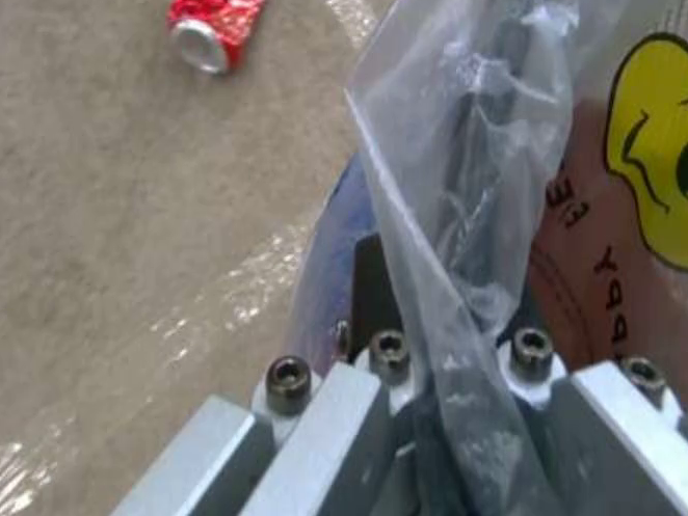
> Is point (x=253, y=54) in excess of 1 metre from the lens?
No.
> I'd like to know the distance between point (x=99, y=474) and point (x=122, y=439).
Point (x=99, y=474) and point (x=122, y=439) are 0.023 metres apart.
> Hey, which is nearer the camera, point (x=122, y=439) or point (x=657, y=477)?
Between point (x=657, y=477) and point (x=122, y=439), the nearer to the camera turns out to be point (x=657, y=477).
